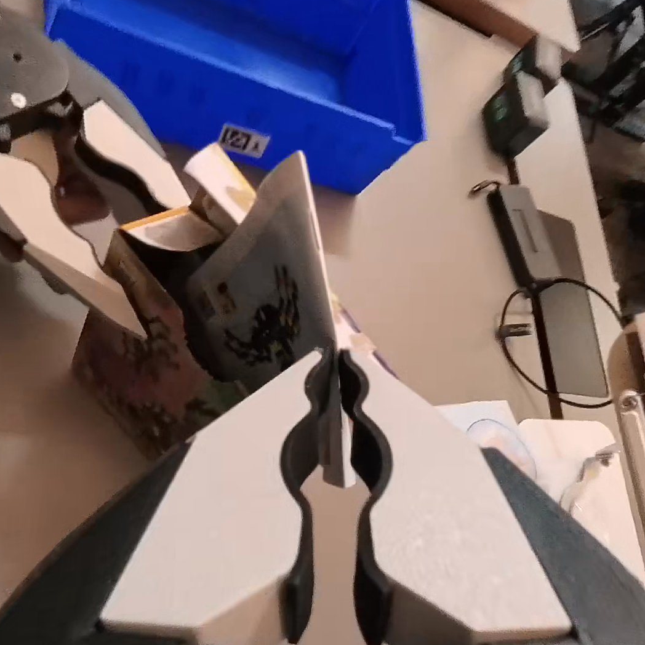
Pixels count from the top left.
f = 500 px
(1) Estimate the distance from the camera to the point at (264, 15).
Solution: 566 millimetres
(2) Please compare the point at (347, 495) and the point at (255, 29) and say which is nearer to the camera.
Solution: the point at (347, 495)
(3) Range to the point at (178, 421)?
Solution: 283 millimetres
